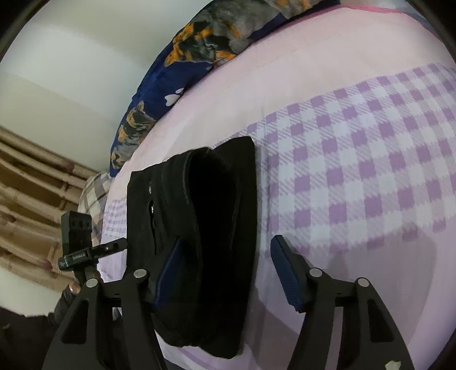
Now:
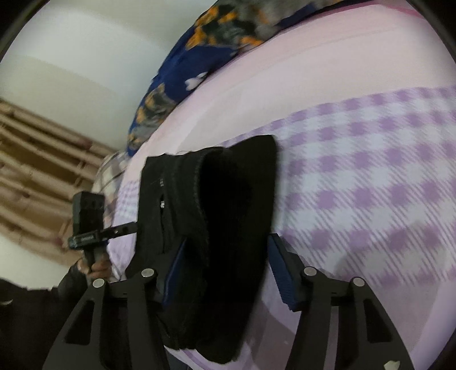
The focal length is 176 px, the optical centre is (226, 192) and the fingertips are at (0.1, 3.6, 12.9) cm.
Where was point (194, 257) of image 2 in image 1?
[190, 257]
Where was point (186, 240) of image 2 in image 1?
[179, 239]
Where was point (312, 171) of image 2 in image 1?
[287, 163]
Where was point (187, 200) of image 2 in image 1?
[178, 198]
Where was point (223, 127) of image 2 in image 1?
[203, 136]
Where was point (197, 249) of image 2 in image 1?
[194, 248]
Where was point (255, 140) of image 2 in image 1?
[234, 142]
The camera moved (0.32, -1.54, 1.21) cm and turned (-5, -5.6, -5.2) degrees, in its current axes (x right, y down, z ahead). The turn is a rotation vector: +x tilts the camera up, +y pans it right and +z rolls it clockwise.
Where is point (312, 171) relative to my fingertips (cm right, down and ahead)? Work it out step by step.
Same point in image 1: (287, 163)
Lens distortion: small
Without the rotation = (287, 163) rotated by (5, 5.6, 5.2) degrees = (312, 152)
Parallax in y = 152 - 171 = -19 px
Pixels from centre = 152 - 192 = -40 px
Depth = (focal length * move down - pixels from centre * move ahead) / parallax = (176 * (-1.54) - (-40) * 1.21) / (-19) = (-271.04 - (-48.4)) / (-19) = -222.64 / (-19) = 11.7 cm
Right of the camera ~ 6.2 cm
Down from the camera ~ -1.5 cm
Offset = (right, down, depth) - fingertips = (6.2, -1.5, 11.7) - (0.1, 3.6, 12.9) = (6.1, -5.1, -1.2) cm
Between the fingers? no
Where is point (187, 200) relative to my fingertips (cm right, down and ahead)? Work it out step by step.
Same point in image 1: (178, 198)
Lens distortion: small
Without the rotation = (178, 198) rotated by (5, 5.6, 5.2) degrees = (196, 179)
Parallax in y = 179 - 200 = -21 px
Pixels from centre = 179 - 192 = -13 px
Depth = (focal length * move down - pixels from centre * move ahead) / parallax = (176 * (-1.54) - (-13) * 1.21) / (-21) = (-271.04 - (-15.73)) / (-21) = -255.31 / (-21) = 12.2 cm
Right of the camera = (x - centre x) * depth / focal length = (187 - 226) * 12.2 / 176 = -2.7 cm
Down from the camera = (y - centre y) * depth / focal length = (200 - 192) * 12.2 / 176 = 0.6 cm
Offset = (right, down, depth) - fingertips = (-2.7, 0.6, 12.2) - (0.1, 3.6, 12.9) = (-2.8, -3.0, -0.7) cm
Between the fingers? no
